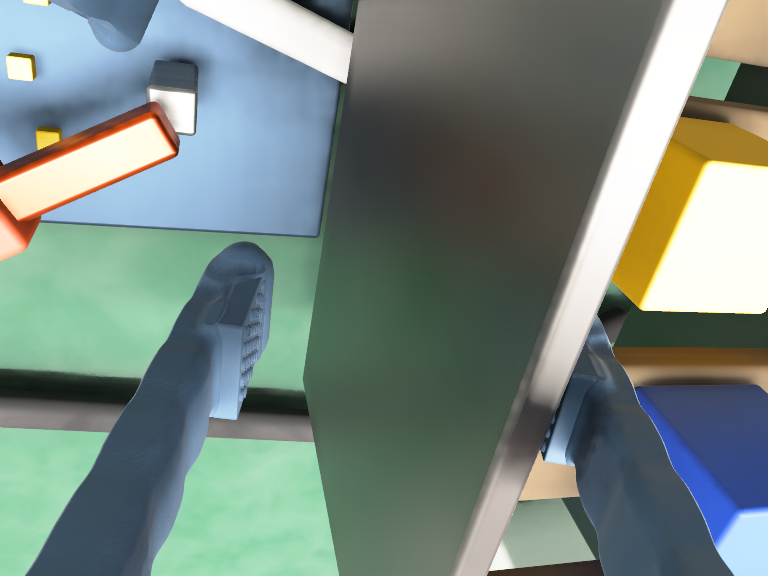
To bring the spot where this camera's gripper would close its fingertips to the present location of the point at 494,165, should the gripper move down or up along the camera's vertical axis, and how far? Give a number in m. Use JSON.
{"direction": "up", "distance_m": 0.035}

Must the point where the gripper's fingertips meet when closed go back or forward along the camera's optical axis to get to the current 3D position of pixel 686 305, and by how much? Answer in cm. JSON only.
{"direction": "forward", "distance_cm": 2.4}

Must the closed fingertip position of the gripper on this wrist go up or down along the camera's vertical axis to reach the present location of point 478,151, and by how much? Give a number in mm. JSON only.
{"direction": "up", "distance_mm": 39}

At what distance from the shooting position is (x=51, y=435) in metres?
0.41

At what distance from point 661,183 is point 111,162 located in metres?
0.20

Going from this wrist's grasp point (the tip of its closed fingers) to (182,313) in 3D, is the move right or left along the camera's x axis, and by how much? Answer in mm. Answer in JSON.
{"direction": "left", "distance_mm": 49}

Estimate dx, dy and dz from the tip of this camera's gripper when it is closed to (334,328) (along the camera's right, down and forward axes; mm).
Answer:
(-26, 8, 97)

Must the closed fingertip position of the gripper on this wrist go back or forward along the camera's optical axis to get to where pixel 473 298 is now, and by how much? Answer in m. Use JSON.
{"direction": "back", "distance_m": 0.038}

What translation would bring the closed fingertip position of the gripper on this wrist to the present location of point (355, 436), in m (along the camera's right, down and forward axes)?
(-0.015, 0.045, 0.056)

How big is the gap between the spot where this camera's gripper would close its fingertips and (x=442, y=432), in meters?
0.04

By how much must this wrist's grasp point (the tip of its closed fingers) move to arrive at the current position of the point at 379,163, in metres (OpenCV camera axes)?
(-0.006, -0.051, 0.037)

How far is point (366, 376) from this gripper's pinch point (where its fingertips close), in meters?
0.05

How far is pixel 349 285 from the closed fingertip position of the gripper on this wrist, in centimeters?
7.6

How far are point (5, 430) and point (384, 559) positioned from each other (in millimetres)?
311

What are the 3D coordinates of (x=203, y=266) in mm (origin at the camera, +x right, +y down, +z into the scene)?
(-104, -12, 366)

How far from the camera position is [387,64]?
0.21m

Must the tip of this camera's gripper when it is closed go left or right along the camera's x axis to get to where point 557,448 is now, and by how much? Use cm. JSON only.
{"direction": "right", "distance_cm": 3.6}

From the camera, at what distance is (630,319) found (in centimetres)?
37.6

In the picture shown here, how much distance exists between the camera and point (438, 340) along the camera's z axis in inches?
6.18

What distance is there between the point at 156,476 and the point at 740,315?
28.7cm
